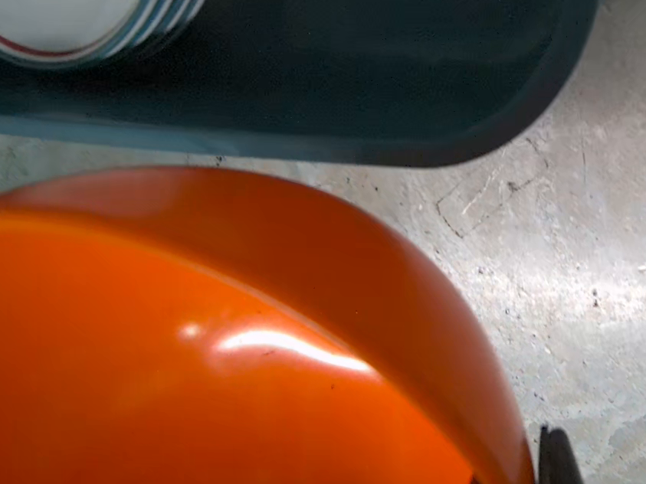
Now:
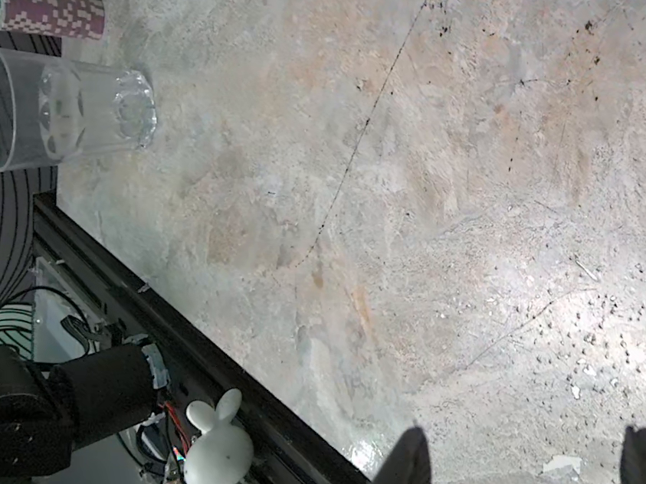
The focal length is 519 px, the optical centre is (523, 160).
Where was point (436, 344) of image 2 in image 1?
hidden
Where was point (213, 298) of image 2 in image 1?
hidden
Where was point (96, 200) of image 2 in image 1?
out of view
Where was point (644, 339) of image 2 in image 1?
hidden
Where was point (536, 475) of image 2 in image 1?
out of view
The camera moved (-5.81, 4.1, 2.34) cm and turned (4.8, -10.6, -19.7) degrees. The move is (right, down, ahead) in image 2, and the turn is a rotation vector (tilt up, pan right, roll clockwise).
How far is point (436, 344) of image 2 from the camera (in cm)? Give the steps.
Match in image 1: hidden, so can't triangulate
Depth ≈ 27.9 cm
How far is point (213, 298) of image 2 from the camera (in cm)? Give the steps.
Match in image 1: hidden, so can't triangulate
Depth ≈ 40.0 cm
